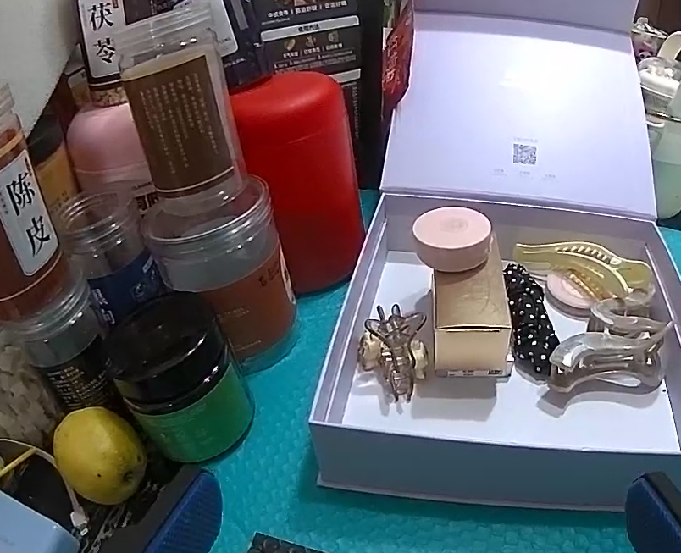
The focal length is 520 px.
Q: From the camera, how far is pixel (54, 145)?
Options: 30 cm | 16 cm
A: 30 cm
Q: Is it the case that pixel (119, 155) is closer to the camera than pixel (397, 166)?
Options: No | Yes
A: Yes
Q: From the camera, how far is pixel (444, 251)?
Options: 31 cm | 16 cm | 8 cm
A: 31 cm
